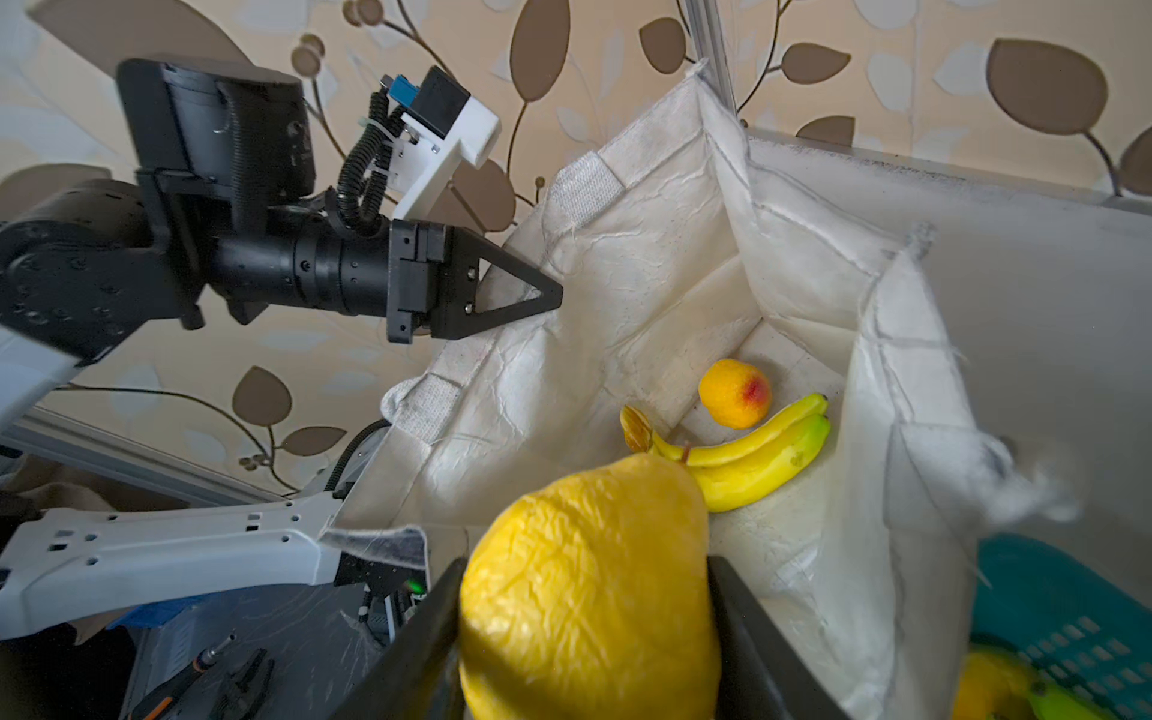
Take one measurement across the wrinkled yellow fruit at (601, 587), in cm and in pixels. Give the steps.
True span: about 4.8 cm
Edge pixels: (461, 587), (708, 587)
Span in the image = 708 - 461 = 247 px
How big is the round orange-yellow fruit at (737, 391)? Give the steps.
True span: about 6.1 cm
Edge pixels: (712, 417), (759, 370)
Span in the image = sqrt((759 - 712)^2 + (417 - 370)^2) = 66 px
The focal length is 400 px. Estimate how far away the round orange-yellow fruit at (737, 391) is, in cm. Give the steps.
Distance = focal length * true span / span in the image = 400 * 6.1 / 66 = 37.0 cm
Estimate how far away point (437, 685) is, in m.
0.06
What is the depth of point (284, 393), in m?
0.61
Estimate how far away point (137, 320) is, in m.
0.21
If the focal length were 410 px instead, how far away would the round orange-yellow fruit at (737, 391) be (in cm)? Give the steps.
Distance = focal length * true span / span in the image = 410 * 6.1 / 66 = 37.9 cm
